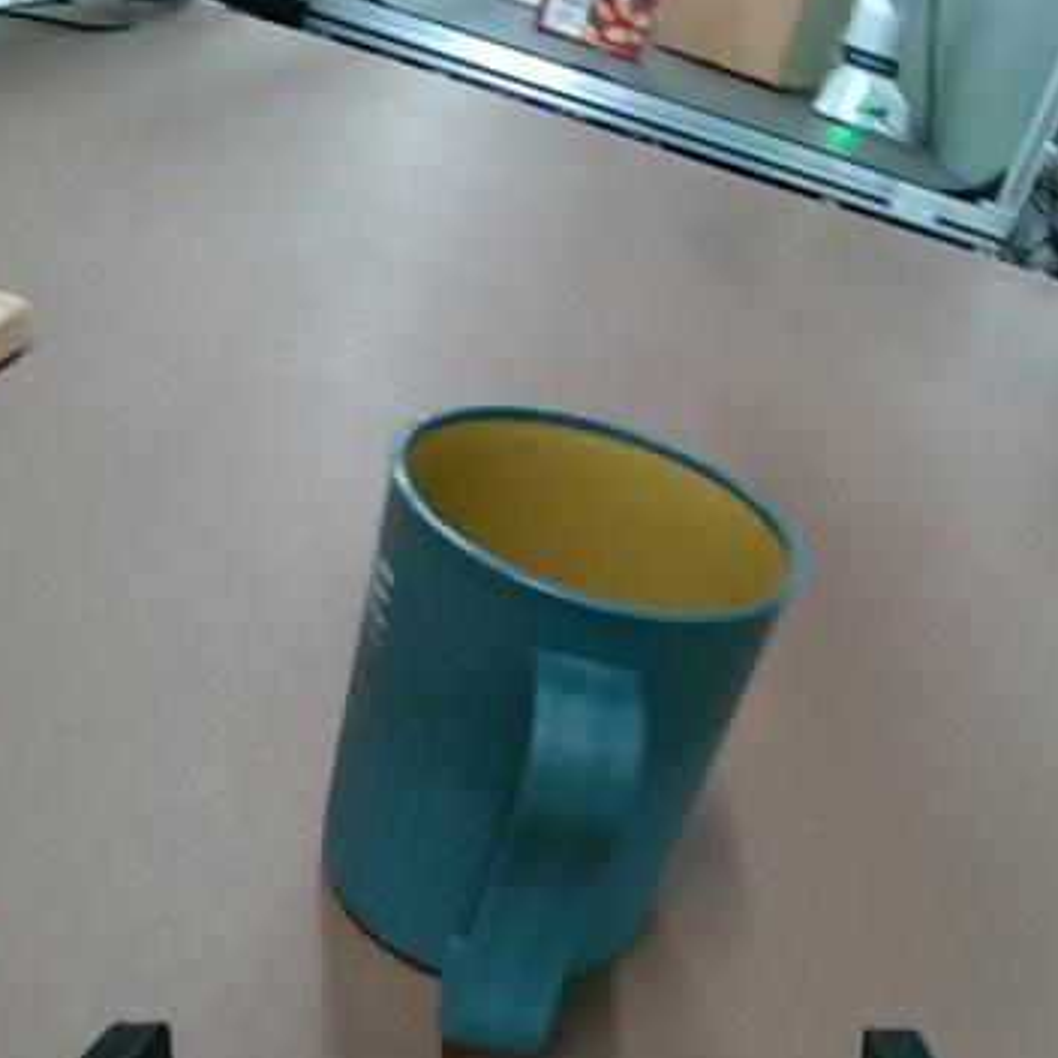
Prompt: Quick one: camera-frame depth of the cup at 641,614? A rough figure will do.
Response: roughly 18 centimeters

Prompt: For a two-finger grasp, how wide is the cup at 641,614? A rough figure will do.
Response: roughly 7 centimeters

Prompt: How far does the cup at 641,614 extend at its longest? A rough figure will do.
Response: roughly 12 centimeters

